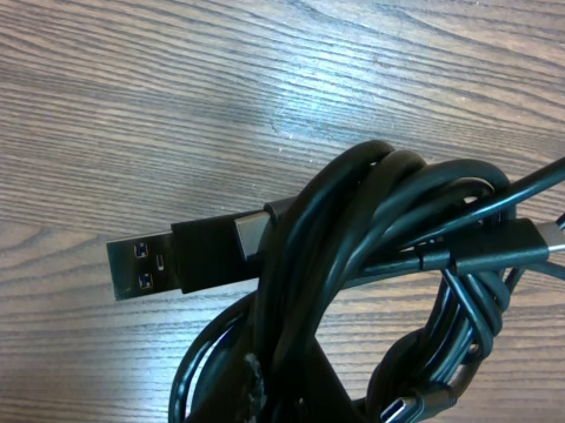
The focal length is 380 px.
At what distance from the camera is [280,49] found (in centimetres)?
22.6

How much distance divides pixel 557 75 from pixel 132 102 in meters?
0.27

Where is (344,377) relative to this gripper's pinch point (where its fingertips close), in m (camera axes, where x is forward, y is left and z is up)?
(0.181, -0.045, -0.087)

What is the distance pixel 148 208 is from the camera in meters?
0.24

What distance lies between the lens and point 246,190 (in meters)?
0.24

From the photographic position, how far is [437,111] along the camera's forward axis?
0.24m

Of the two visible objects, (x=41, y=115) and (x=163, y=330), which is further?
(x=163, y=330)

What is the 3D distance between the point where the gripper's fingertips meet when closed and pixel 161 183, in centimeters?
16.7

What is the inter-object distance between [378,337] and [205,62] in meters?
0.22

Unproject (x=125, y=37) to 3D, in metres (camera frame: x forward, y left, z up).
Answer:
(0.217, 0.090, 0.100)

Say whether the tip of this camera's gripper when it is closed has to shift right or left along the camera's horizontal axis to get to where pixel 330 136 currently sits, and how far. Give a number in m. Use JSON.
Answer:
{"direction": "right", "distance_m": 0.030}

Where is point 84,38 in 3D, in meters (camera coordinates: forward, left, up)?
(0.216, 0.112, 0.098)

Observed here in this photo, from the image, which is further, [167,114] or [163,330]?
[163,330]

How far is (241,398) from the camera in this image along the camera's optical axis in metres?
0.06

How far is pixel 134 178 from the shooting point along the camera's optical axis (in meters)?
0.23

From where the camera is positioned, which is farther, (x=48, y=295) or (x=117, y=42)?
(x=48, y=295)

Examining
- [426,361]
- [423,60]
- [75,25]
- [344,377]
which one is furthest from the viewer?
[344,377]

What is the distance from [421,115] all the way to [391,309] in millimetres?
133

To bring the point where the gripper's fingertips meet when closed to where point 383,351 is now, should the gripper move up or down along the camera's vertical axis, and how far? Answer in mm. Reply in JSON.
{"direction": "down", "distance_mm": 68}

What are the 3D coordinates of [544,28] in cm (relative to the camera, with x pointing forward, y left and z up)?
(23.7, -16.5, 11.5)

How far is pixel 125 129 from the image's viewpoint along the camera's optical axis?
22.8 cm

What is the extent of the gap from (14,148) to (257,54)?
0.15 meters

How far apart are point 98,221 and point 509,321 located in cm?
29.4

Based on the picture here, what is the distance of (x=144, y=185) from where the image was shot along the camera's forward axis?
235 millimetres

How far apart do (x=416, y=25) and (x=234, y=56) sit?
111mm

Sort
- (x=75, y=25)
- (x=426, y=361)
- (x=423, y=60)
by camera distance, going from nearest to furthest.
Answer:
1. (x=426, y=361)
2. (x=75, y=25)
3. (x=423, y=60)

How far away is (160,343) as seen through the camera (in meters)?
0.26
